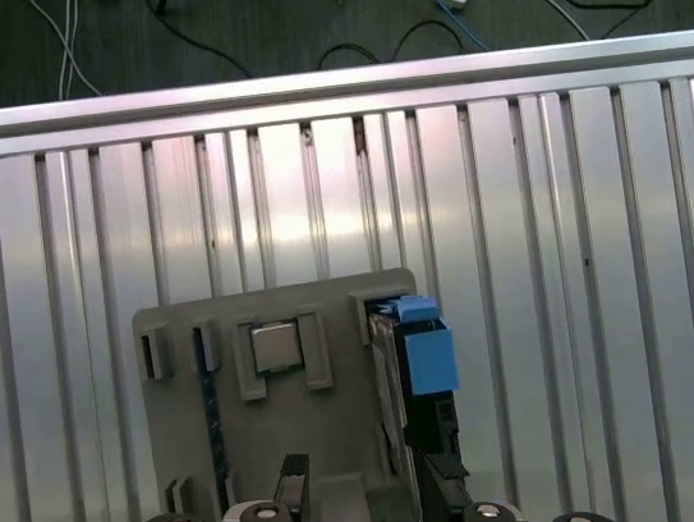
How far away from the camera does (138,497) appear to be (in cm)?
36.2

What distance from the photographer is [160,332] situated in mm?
349

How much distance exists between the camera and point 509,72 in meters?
0.396

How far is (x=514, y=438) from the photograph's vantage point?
37.6cm

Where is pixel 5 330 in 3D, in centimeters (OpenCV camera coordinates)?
(-25.5, 5.2, 36.9)

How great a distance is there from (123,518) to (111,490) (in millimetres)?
22

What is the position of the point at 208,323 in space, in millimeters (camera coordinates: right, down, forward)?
(-96, 43, 348)

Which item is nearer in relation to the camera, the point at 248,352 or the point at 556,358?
the point at 248,352

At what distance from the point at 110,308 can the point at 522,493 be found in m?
0.337

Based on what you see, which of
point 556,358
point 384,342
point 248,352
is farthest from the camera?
point 556,358

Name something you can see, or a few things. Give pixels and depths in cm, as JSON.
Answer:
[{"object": "small square chip", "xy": [272, 347], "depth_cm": 35.4}, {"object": "disk", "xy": [422, 358], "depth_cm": 21.7}]

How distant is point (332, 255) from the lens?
1.246ft

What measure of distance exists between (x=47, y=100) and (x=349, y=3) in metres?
0.769

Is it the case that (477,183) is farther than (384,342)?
Yes

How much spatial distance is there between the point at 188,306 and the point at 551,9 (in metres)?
1.303

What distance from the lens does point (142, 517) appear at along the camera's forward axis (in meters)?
0.358

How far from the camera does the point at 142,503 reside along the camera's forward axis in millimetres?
360

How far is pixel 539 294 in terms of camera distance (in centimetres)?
38.7
